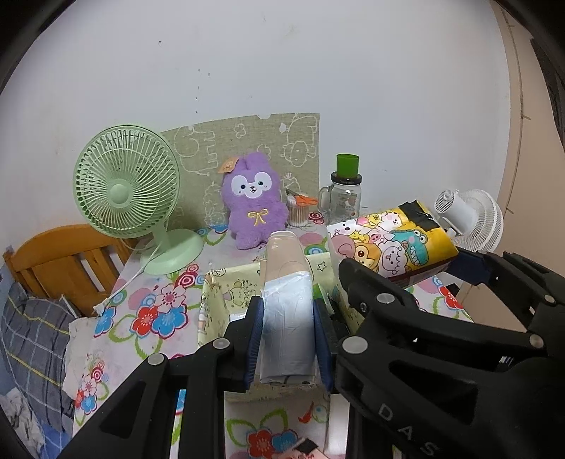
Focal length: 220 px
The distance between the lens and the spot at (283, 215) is 49.5 centimeters.
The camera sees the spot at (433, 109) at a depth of 49.4 centimeters.
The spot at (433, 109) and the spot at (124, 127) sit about 84.4 centimeters from each other.
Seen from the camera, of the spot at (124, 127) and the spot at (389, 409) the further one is the spot at (124, 127).
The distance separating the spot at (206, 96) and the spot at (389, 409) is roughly 58.0 centimeters.
